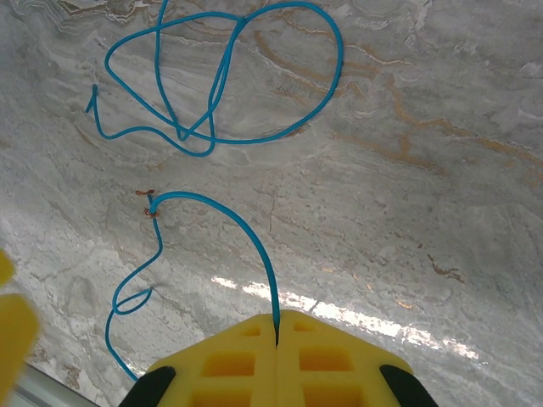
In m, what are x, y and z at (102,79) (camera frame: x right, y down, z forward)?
(-0.104, -0.076, 0.200)

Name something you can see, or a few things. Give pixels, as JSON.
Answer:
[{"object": "blue cable", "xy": [256, 246]}]

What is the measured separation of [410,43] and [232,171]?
0.314 feet

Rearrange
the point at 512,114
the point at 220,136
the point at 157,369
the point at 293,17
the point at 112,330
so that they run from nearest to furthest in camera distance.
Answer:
the point at 157,369
the point at 512,114
the point at 293,17
the point at 220,136
the point at 112,330

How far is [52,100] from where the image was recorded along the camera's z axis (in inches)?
8.67

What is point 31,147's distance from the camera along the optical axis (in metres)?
0.23

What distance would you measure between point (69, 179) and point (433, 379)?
0.24 m

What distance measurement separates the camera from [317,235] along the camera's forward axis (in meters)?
0.15

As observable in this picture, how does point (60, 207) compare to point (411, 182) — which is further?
point (60, 207)

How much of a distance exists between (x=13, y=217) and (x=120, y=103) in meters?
0.14

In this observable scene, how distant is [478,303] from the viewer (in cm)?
12.7

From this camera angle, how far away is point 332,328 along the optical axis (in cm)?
8.0

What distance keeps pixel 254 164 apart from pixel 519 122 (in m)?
0.11

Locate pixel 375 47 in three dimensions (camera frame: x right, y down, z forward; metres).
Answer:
(0.042, -0.064, 0.135)

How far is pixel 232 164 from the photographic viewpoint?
16.7cm

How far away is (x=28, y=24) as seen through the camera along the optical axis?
22.4cm

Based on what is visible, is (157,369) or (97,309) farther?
(97,309)

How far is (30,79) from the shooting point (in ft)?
0.75
